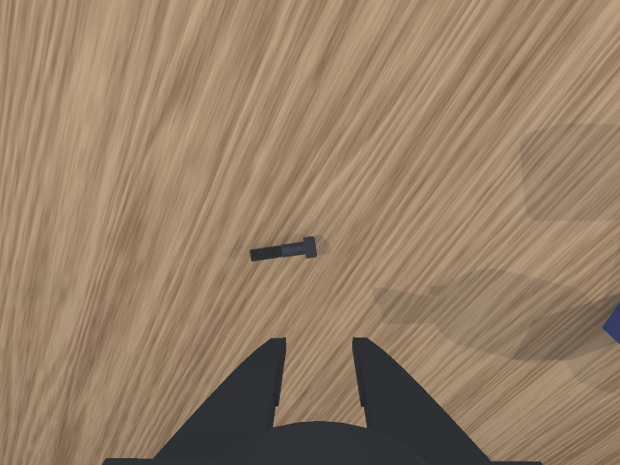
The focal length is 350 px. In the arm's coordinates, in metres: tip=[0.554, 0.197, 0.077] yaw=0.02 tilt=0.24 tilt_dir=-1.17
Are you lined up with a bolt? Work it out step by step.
Bolt: at (286, 251)
Spot straight below the gripper: (308, 258)
Offset right in the image ≈ -0.013 m
Offset up in the image ≈ 0.004 m
Image right, in the arm's axes = (cos(yaw), sin(yaw)) = (cos(0.02), sin(0.02)) = (1.000, 0.020)
Image up, in the arm's axes = (-sin(yaw), cos(yaw)) = (-0.020, 1.000)
Move = offset right × image right + offset up × image up = -0.013 × (1.000, 0.020) + 0.004 × (-0.020, 1.000) = (-0.013, 0.004) m
New position = tip + move = (0.554, 0.197) + (-0.013, 0.004) = (0.541, 0.201) m
Length of the move = √((-0.013)² + 0.004²) = 0.014 m
Lined up (within 0.02 m)? 0.014 < 0.02, so yes
